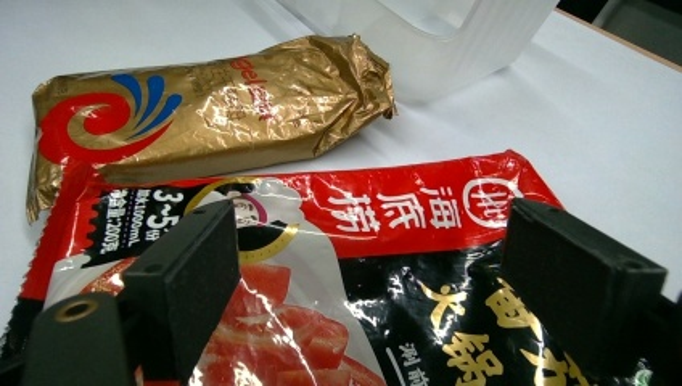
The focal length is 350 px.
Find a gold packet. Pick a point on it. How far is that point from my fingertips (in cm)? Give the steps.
Where the fingertips would meet: pixel (367, 213), depth ≈ 11.2 cm
Gold packet: pixel (155, 124), depth ≈ 15.6 cm
Forward = object depth − fingertip depth = 15.6 − 11.2 = 4.4 cm
Right of the fingertips ≈ -9.2 cm
Down from the fingertips ≈ -3.7 cm
Total distance = √(forward² + right² + down²) = √(4.4² + (-9.2)² + (-3.7)²) = 10.8 cm
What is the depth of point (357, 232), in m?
0.131
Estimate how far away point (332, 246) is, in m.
0.125
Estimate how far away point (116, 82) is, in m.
0.167
